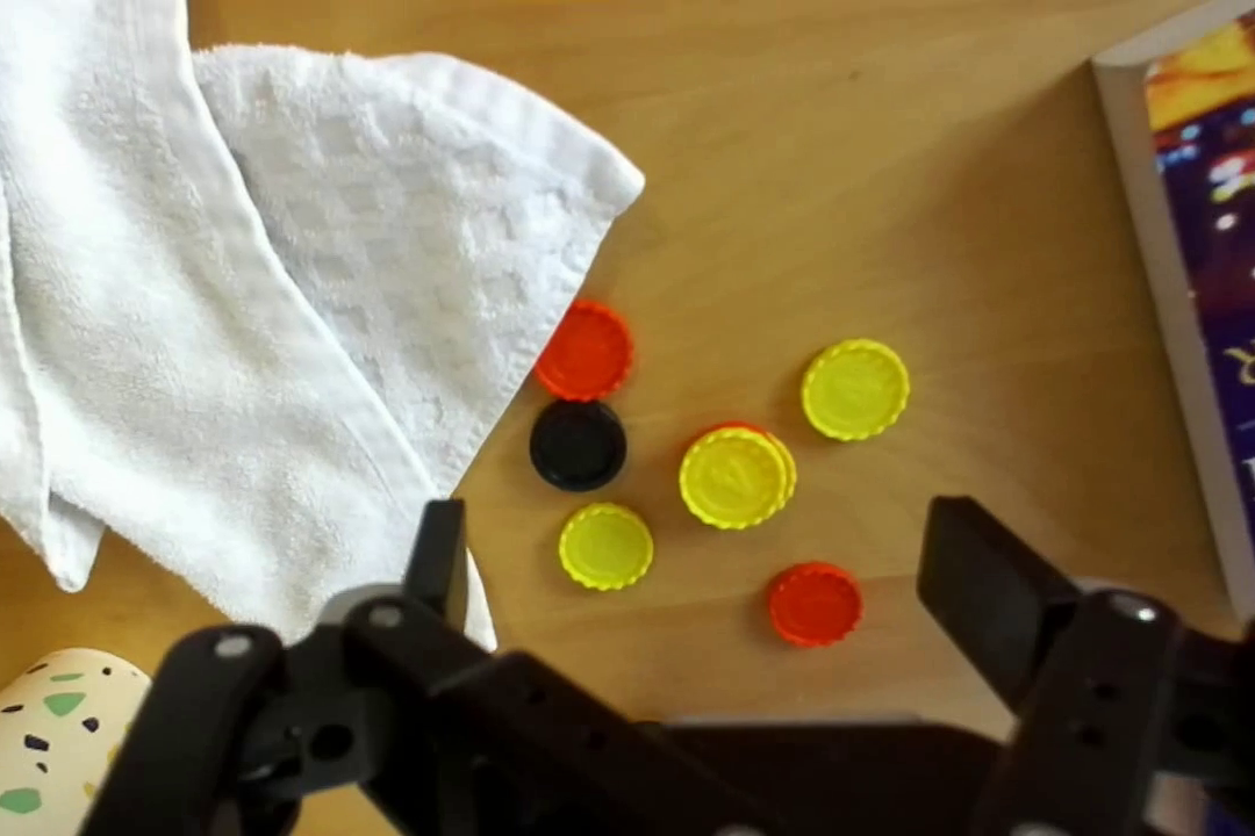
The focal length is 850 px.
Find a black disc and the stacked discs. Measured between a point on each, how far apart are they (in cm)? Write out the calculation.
Black disc: at (579, 445), depth ≈ 27.5 cm
Stacked discs: at (734, 477), depth ≈ 26.3 cm
Offset in the image plane ≈ 4.8 cm
Depth offset = 27.5 - 26.3 = 1.2 cm
Straight-line distance = √(offset in the image plane² + depth offset²) = √(4.8² + 1.2²) = 4.9 cm
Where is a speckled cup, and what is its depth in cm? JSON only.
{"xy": [12, 742], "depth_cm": 29.0}
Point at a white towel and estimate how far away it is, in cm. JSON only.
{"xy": [314, 233], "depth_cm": 24.6}
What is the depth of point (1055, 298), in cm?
24.9
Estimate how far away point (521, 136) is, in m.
0.216
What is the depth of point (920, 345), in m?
0.258
